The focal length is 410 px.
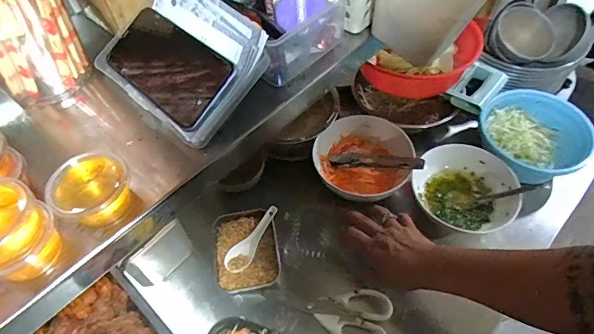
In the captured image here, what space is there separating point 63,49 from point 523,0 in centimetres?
83.4

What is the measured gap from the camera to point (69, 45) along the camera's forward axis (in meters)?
0.400

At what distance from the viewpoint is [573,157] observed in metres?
0.756

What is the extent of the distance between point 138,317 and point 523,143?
744 mm

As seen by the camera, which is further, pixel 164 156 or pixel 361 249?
pixel 361 249

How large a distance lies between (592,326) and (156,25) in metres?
0.526

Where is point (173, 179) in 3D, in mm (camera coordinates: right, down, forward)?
(-170, 17, 567)

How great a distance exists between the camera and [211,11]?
375mm

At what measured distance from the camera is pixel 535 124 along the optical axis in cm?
81.1

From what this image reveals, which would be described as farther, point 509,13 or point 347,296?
point 509,13

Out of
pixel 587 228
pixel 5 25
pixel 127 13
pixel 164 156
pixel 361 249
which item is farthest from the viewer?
pixel 587 228

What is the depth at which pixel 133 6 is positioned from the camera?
42.1 cm

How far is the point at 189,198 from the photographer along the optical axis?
0.749 meters

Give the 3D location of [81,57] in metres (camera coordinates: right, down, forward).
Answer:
(-0.220, -0.112, 0.419)

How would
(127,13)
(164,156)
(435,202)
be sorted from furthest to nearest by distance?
(435,202), (164,156), (127,13)

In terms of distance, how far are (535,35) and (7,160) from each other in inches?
35.50

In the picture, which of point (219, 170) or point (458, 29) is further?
point (219, 170)

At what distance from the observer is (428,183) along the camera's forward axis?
0.758 meters

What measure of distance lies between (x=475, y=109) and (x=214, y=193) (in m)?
0.508

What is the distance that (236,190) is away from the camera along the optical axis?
774mm

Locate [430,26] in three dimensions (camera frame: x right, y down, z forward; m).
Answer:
(0.123, -0.130, 0.380)

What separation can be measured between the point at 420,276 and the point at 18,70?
51.6cm

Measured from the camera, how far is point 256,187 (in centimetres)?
78.5
